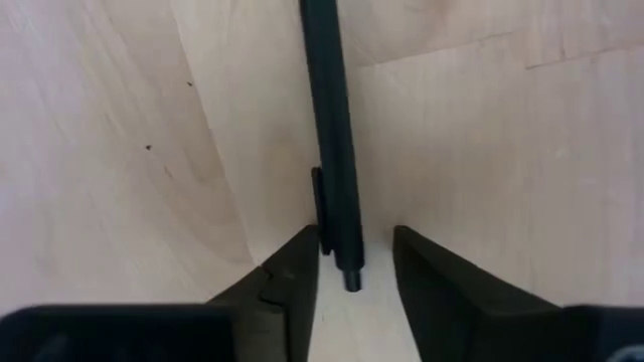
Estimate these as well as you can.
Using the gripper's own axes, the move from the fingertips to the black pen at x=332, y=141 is 0.3 inches to the left, 1.3 inches up and 0.2 inches back.
